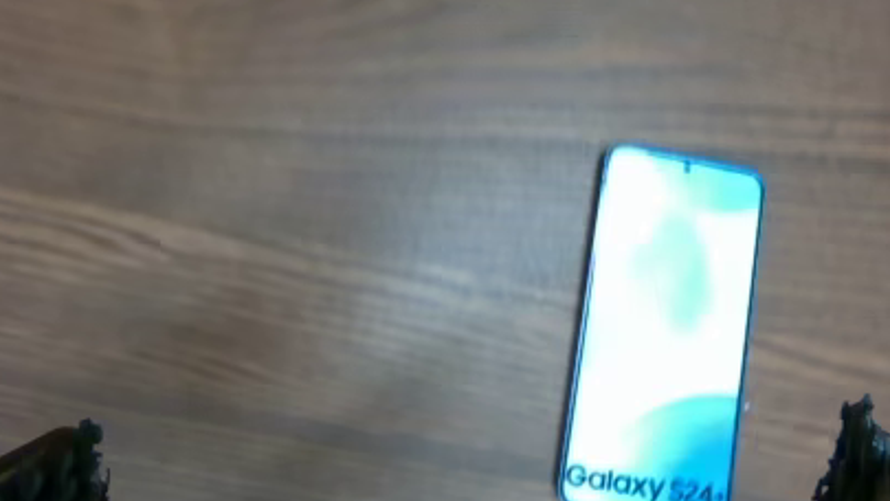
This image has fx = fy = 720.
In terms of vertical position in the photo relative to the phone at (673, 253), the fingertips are further down.
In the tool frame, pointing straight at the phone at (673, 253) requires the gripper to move down.
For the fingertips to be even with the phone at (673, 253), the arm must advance 20.7 cm.
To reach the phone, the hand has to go right.
